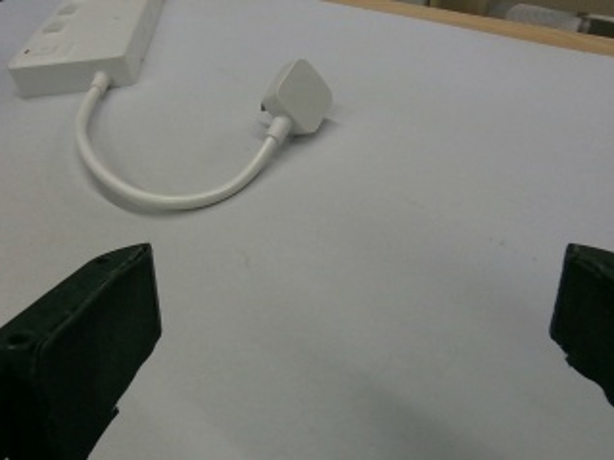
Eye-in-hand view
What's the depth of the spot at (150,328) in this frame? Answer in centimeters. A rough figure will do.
approximately 9 centimeters

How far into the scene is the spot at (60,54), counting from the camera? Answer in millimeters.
approximately 318 millimeters

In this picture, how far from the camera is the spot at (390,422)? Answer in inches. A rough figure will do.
approximately 6 inches

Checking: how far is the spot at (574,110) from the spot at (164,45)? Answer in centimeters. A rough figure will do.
approximately 34 centimeters

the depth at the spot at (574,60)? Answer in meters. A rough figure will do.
approximately 0.31 meters

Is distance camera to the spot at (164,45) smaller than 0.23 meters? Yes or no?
no

